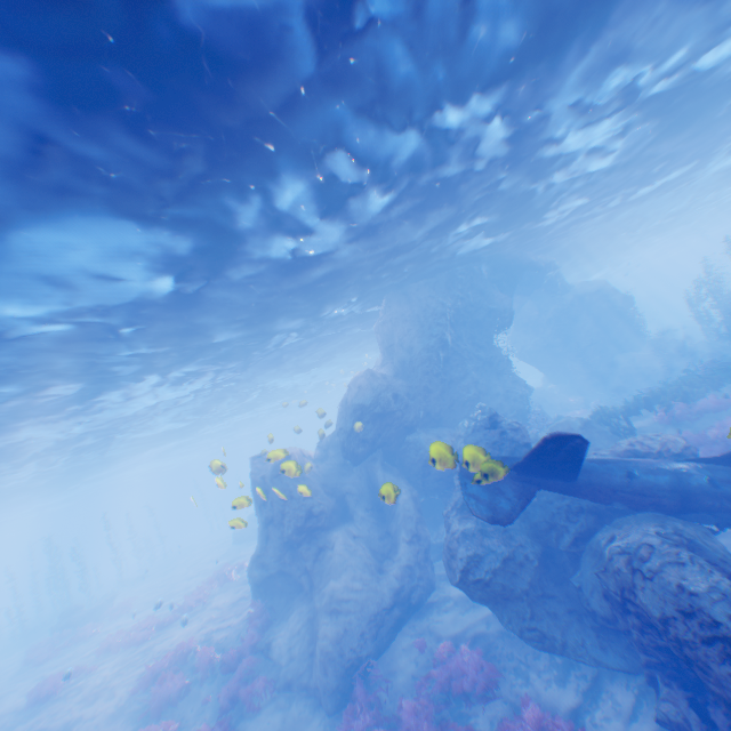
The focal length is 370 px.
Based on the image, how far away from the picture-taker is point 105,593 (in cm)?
3653

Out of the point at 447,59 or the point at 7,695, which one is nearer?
the point at 447,59

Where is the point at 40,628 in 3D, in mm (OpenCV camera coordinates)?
(-30395, 24626, 34188)

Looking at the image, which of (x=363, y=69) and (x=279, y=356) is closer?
(x=363, y=69)

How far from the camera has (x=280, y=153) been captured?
28.1 ft

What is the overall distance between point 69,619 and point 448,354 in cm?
3470

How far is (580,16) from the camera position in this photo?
8.23 metres

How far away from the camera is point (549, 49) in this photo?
28.9 feet

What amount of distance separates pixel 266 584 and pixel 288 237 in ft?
48.1

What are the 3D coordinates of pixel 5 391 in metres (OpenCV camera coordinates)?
(-14.20, 1.01, 14.40)

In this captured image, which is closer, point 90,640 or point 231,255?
point 231,255

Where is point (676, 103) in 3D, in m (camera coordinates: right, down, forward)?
(11.68, -9.84, 13.72)

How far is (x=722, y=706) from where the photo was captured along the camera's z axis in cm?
616

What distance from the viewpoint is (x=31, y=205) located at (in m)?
7.32

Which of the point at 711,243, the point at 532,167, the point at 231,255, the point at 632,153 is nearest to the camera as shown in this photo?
the point at 231,255

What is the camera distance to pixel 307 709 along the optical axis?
1173 centimetres

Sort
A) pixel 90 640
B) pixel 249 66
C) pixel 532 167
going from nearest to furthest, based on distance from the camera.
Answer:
1. pixel 249 66
2. pixel 532 167
3. pixel 90 640

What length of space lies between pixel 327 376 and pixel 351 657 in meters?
31.2

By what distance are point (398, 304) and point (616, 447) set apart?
506 inches

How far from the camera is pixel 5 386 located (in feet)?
46.1

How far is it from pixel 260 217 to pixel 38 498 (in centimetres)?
5264

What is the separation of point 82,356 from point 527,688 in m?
18.4

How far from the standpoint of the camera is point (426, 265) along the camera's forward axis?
19.8 meters
